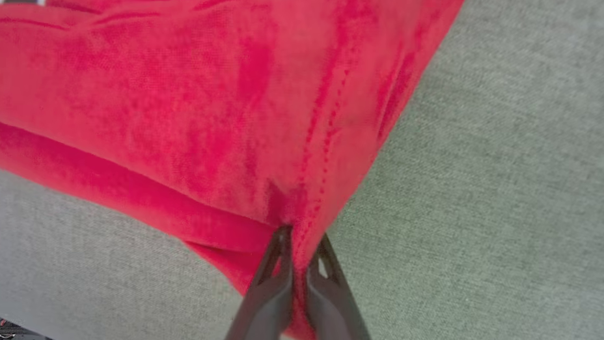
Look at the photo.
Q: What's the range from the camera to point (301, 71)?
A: Along the camera's viewing axis, point (301, 71) is 9.2 cm out.
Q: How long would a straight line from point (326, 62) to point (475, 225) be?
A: The segment joining point (326, 62) and point (475, 225) has a length of 7.4 cm.
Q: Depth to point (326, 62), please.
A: The picture puts point (326, 62) at a depth of 9.1 cm.
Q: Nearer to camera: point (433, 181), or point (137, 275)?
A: In the depth comparison of point (433, 181) and point (137, 275), the closer one is point (433, 181).
